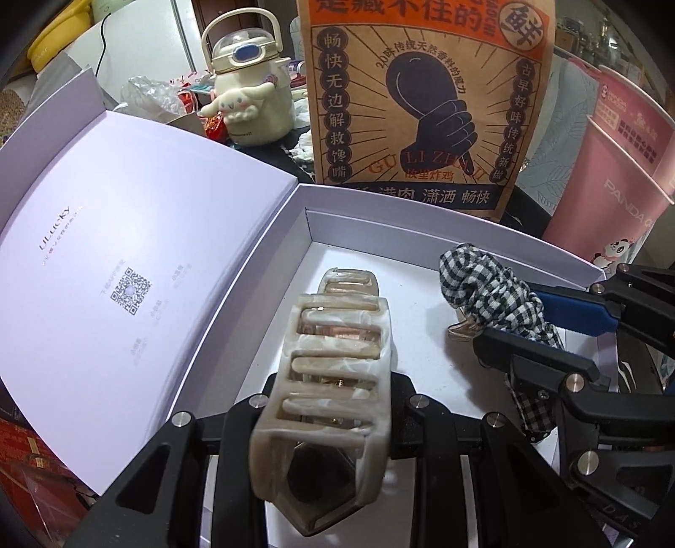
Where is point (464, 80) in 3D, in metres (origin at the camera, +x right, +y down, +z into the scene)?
(0.070, -0.112, 0.095)

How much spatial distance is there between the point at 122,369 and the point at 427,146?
203 millimetres

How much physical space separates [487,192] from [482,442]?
170 mm

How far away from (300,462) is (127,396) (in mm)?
88

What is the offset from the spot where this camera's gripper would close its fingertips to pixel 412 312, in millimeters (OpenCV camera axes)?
(49, -17, 31)

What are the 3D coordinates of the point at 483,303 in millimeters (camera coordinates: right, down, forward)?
(57, 7, 89)

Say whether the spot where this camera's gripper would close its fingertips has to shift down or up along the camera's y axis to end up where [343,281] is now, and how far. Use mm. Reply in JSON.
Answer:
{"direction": "up", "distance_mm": 37}

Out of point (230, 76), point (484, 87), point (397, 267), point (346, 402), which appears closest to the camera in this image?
point (346, 402)

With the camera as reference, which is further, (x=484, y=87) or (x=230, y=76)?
(x=230, y=76)

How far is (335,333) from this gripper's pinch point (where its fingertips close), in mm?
47

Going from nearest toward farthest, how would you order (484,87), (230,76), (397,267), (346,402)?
(346,402), (484,87), (397,267), (230,76)

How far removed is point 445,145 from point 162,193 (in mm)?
172

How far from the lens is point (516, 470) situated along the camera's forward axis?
46 millimetres

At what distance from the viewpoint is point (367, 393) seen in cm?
6.8

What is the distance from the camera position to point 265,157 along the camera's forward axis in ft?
0.921

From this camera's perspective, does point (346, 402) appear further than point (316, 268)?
No

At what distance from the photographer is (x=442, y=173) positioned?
15.0 centimetres

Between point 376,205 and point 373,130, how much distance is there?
0.149 ft

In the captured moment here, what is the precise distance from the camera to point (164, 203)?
117mm

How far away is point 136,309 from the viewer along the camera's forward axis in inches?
3.76

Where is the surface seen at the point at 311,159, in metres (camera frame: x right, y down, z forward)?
(-0.028, -0.137, 0.258)

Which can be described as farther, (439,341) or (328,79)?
(439,341)

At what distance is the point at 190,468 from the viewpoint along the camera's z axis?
1.95 inches

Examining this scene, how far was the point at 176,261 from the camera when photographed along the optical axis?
110mm

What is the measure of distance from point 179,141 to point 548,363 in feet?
0.757

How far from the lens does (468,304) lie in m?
0.097

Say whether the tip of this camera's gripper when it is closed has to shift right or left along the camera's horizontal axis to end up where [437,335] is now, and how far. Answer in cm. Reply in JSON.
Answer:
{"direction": "right", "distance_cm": 6.3}
